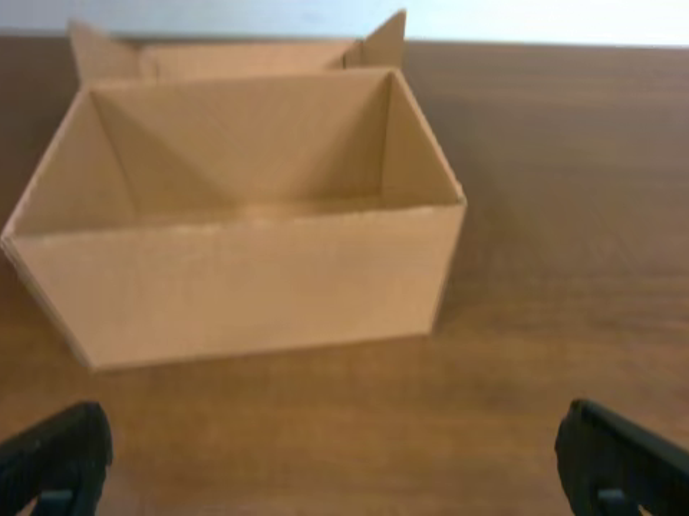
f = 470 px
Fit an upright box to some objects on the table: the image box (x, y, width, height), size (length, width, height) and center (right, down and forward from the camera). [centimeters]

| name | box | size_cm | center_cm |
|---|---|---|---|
| open cardboard box | [1, 69, 464, 299] | [19.5, 14.0, 10.0] | [-5.2, -2.7, 27.7] |

